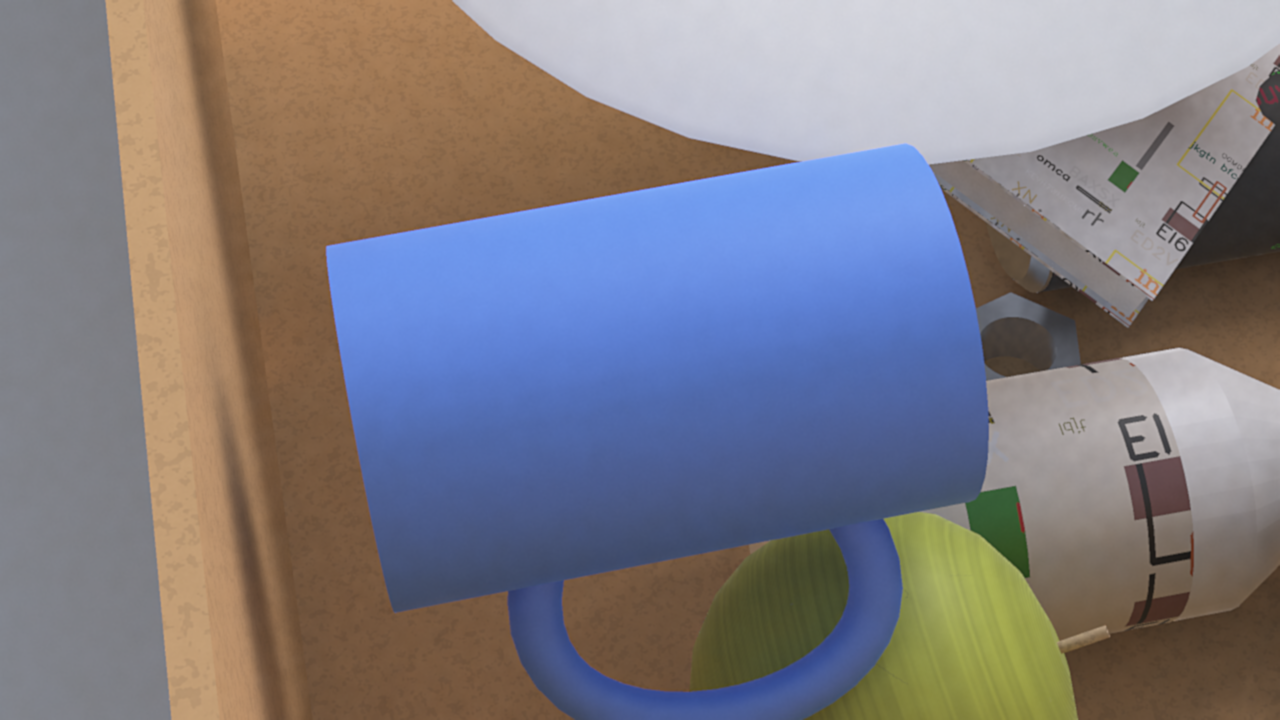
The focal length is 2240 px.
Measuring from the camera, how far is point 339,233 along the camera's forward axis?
24.81 inches

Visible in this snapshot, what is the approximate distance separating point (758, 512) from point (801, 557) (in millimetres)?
56

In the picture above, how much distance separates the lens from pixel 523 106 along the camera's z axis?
66.0 cm

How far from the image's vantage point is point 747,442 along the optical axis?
37.9 cm

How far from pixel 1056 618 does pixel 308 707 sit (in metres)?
0.175

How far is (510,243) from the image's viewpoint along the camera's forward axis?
0.387 metres

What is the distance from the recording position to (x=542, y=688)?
41.0cm

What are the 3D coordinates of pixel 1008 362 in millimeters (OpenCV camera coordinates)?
(99, 1, 601)

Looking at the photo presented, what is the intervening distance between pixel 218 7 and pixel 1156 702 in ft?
1.145

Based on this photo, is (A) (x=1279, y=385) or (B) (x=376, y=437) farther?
(A) (x=1279, y=385)

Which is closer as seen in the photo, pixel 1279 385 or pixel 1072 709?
pixel 1072 709

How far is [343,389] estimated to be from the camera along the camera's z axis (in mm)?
597

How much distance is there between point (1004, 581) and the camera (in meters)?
0.442

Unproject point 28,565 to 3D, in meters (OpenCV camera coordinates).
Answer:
(-0.155, 0.052, 0.567)

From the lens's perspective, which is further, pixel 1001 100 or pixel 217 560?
pixel 1001 100

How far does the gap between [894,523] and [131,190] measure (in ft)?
0.567

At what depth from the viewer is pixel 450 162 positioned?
646 mm
